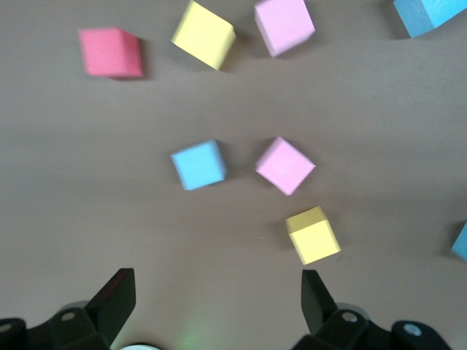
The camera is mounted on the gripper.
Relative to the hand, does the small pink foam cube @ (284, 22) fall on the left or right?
right
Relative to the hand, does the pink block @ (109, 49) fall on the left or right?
left
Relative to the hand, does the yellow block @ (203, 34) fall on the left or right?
left
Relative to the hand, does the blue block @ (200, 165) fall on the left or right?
left
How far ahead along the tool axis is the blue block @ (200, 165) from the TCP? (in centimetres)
~27.9 centimetres
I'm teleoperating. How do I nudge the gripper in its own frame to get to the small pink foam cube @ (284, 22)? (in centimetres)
7.6 centimetres right, 25.4 centimetres up, 24.0 centimetres forward
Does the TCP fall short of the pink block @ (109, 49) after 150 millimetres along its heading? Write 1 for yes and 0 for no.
1
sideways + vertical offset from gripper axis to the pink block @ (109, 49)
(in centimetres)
17.2 centimetres left, 22.7 centimetres up
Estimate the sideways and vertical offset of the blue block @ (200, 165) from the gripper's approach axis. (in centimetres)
4.5 centimetres left, 5.7 centimetres up
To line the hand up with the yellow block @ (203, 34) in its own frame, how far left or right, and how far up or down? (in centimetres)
3.5 centimetres left, 24.0 centimetres up
